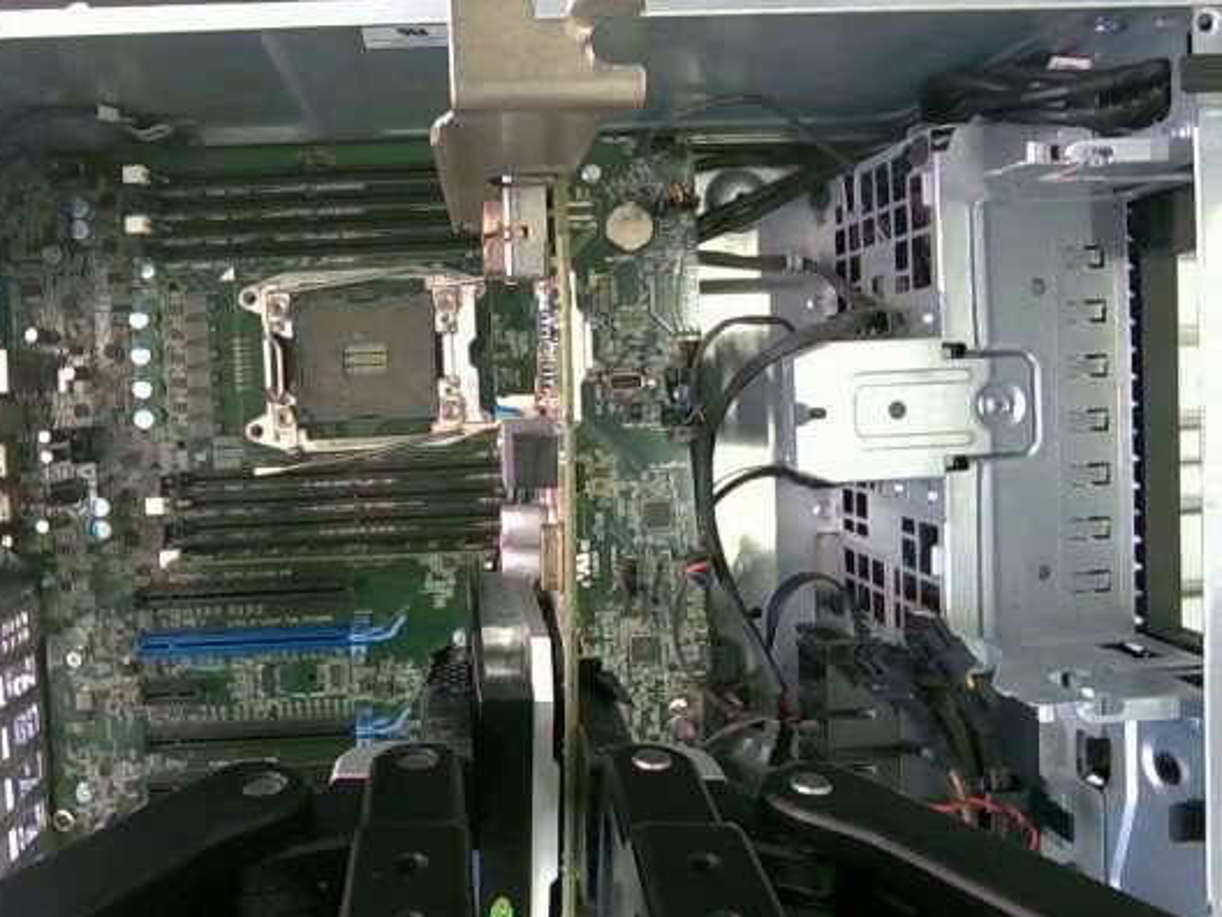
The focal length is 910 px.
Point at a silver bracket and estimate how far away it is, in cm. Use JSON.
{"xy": [878, 411], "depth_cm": 31.3}
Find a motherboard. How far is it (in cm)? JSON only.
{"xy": [269, 364], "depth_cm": 37.9}
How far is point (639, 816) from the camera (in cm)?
9.2
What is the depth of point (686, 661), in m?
0.39
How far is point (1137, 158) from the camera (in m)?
0.25
